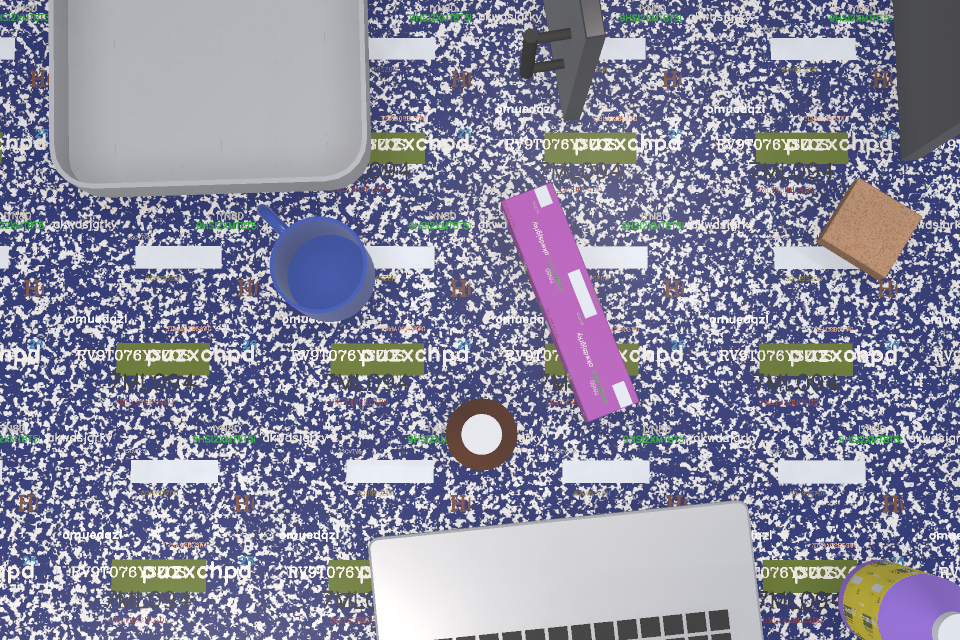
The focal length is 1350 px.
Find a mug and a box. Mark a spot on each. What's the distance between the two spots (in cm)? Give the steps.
Mug: pixel (320, 266), depth ~ 114.1 cm
Box: pixel (869, 229), depth ~ 112.5 cm
Gap across the image ~ 46.2 cm
Depth gap = 114.1 - 112.5 = 1.6 cm
Total distance = sqrt(gap across the image**2 + depth gap**2) = sqrt(46.2**2 + 1.6**2) = 46.2 cm
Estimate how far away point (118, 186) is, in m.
1.107
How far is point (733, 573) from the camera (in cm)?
111.2
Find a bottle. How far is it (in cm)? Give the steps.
Position in the image: (481, 434)
Opposite edges: (446, 434), (517, 434)
Span in pixels = 517 - 446 = 71 px
Physical span ~ 5.4 cm
Distance = focal length * physical span / span in pixels = 1350 * 5.4 / 71 = 102.7 cm
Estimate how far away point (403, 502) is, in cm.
112.8
